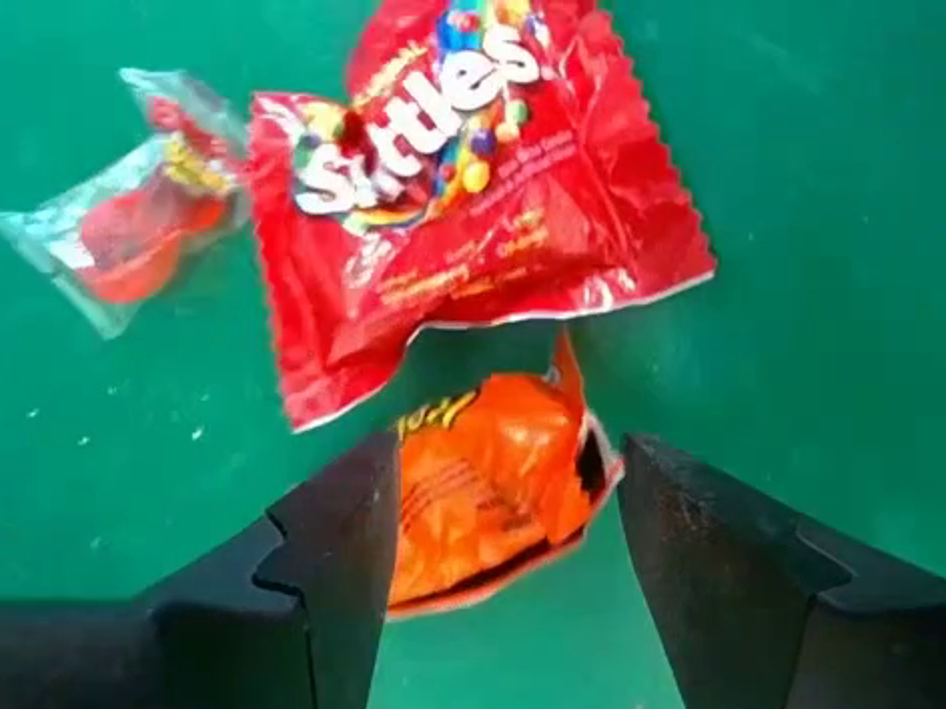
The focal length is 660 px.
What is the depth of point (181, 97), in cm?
12.8
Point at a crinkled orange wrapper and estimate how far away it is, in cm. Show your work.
Location: (478, 491)
Edge pixels: (438, 402), (528, 570)
Size in the image = √((528 − 438)² + (570 − 402)²) = 191 px
Real size ≈ 3.5 cm
Depth = focal length × real size / size in the image = 660 × 3.5 / 191 = 12.1 cm
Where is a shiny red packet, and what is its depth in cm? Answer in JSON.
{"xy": [467, 191], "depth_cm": 11.3}
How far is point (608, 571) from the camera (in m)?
0.125
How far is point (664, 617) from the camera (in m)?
0.089
